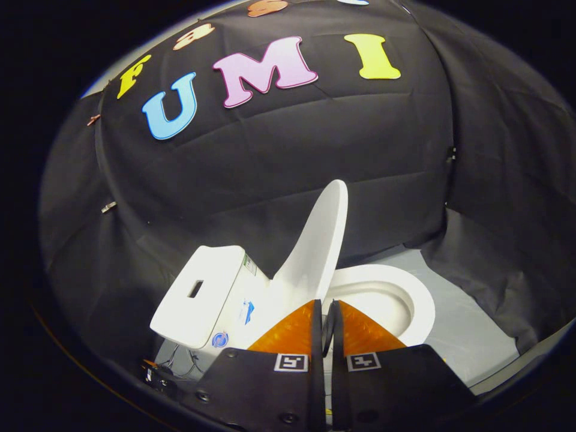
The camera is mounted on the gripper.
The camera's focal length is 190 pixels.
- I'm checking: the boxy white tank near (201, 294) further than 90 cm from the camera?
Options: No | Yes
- No
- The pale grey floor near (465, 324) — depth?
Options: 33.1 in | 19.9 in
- 19.9 in
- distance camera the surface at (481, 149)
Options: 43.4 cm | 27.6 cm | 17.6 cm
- 43.4 cm
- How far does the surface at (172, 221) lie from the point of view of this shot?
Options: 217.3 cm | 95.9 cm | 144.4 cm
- 95.9 cm
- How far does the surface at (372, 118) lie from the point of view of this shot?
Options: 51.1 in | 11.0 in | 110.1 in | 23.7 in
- 23.7 in
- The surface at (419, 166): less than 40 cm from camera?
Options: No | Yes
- No
